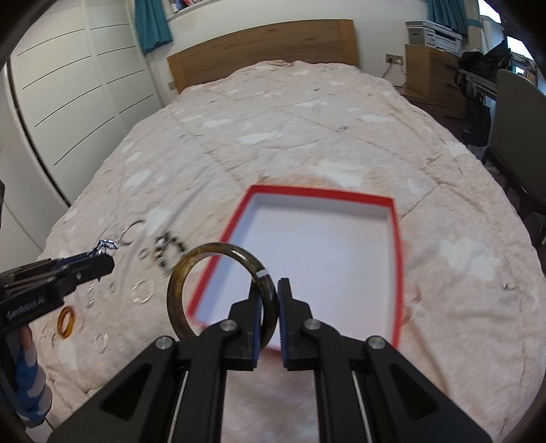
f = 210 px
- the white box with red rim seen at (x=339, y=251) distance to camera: 9.8 inches
